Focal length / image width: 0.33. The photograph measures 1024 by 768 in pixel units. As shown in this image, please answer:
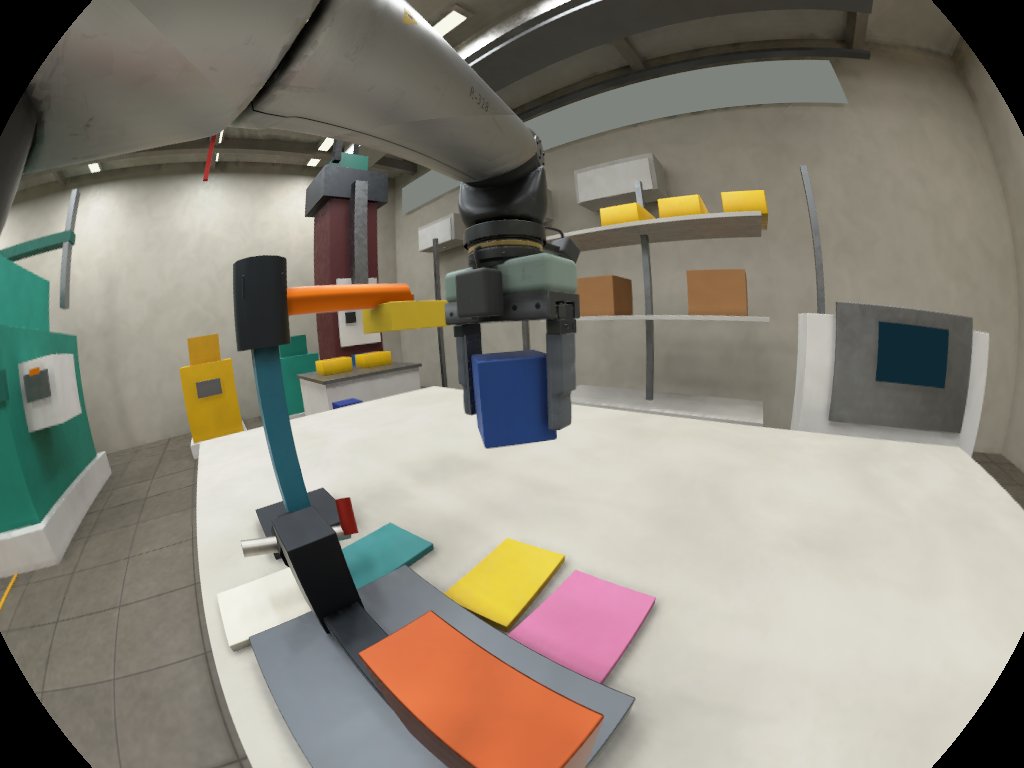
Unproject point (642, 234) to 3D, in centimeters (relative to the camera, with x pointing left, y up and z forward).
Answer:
(-97.8, 112.0, 227.5)

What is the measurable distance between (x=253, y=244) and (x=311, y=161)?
1.889 m

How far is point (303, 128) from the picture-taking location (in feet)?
0.279

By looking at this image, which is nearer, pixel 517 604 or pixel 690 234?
pixel 517 604

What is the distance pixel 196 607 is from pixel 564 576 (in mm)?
1991

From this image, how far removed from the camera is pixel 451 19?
6.894 feet

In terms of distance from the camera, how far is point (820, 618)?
0.242 metres

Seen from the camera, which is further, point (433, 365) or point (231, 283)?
point (433, 365)

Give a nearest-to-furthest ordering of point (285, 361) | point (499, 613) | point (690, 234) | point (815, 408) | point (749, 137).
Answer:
point (499, 613), point (815, 408), point (690, 234), point (749, 137), point (285, 361)

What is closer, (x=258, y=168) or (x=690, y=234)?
(x=690, y=234)

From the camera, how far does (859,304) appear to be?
2.492ft

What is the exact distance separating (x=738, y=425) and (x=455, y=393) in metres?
1.387

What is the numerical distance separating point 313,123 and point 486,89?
10.6cm

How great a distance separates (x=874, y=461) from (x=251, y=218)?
7.558 metres

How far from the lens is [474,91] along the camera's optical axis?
4.99 inches

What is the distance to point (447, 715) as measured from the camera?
110mm

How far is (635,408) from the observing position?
2313 mm

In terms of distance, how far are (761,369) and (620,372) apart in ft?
5.709

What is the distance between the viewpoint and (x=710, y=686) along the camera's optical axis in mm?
221

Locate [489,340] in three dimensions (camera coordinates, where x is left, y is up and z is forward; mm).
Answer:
(363, 702, 5497)

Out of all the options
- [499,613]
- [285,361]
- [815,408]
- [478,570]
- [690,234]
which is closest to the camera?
[499,613]

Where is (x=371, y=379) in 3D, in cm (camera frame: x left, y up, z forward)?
(122.6, 3.9, 282.2)

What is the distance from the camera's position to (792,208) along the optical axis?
93.68 inches
